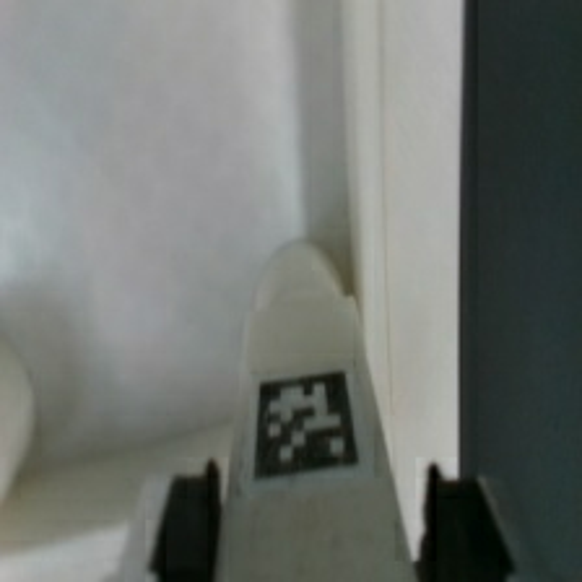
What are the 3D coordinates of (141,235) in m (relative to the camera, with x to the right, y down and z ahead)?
(-0.053, -0.010, 0.141)

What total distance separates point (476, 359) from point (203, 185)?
109mm

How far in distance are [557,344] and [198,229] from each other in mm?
138

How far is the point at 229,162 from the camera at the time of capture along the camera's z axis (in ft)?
0.452

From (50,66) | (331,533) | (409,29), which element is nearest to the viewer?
(331,533)

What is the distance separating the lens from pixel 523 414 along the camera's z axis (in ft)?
0.543

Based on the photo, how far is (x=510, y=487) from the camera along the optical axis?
0.172 metres

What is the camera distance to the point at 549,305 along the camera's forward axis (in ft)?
0.515

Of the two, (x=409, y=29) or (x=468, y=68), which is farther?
(x=468, y=68)

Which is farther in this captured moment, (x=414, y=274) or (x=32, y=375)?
(x=32, y=375)

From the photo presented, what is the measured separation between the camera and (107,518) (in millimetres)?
136

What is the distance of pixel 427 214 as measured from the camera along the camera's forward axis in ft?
0.384

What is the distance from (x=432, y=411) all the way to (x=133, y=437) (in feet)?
0.355

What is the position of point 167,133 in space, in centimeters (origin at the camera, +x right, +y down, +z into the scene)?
(-4.2, -2.8, 13.5)

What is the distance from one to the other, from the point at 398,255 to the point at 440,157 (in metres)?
0.019

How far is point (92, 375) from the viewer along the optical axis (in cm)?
15.0

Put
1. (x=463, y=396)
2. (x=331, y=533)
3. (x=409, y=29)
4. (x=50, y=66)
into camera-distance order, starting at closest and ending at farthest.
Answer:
(x=331, y=533), (x=409, y=29), (x=50, y=66), (x=463, y=396)

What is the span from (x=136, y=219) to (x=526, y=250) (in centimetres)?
14.0

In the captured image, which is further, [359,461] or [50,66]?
[50,66]

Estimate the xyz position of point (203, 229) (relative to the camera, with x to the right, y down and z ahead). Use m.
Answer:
(-0.032, -0.011, 0.142)

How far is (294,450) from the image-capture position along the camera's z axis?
72 mm

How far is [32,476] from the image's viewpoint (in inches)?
6.08

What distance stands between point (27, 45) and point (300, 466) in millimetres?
119
